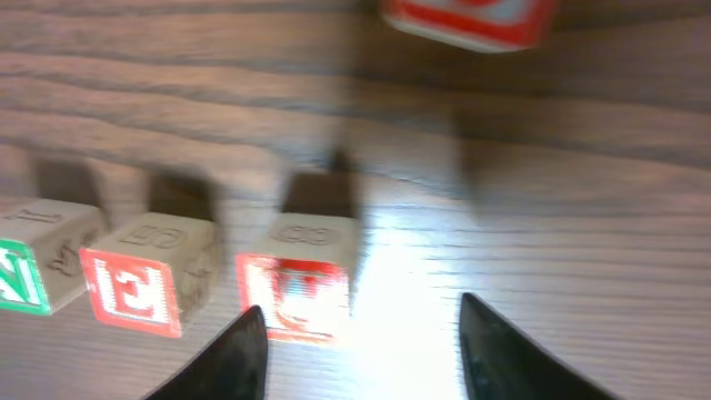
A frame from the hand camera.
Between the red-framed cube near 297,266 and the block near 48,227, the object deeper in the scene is the block.
